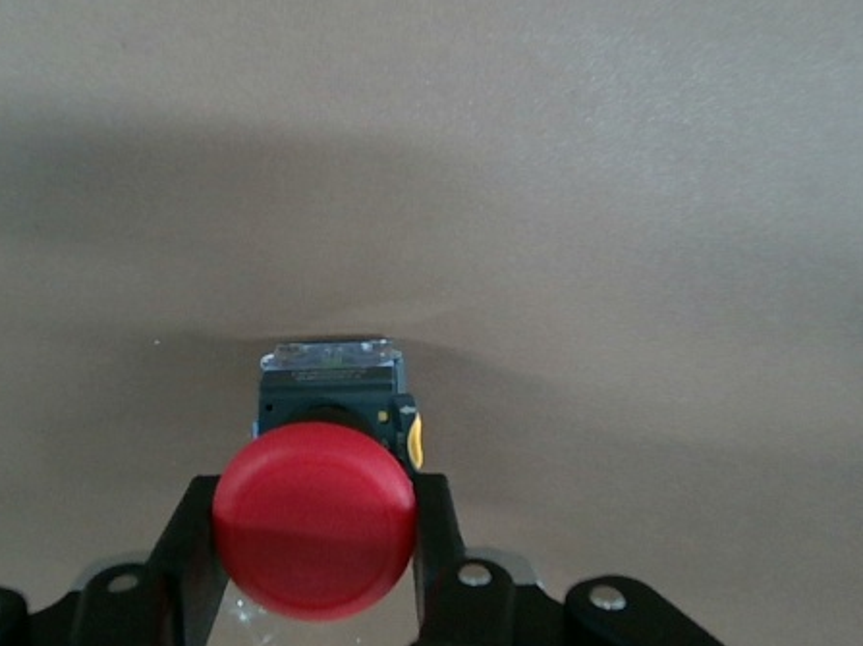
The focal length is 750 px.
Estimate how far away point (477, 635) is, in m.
0.098
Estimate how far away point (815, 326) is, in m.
0.213
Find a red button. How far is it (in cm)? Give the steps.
Location: (315, 506)
Endpoints: (213, 521), (414, 521)
Apparent size = 414 − 213 = 201 px
Real size ≈ 3.6 cm
Distance = focal length × real size / apparent size = 750 × 3.6 / 201 = 13.4 cm
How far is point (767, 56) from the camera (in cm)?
20.3
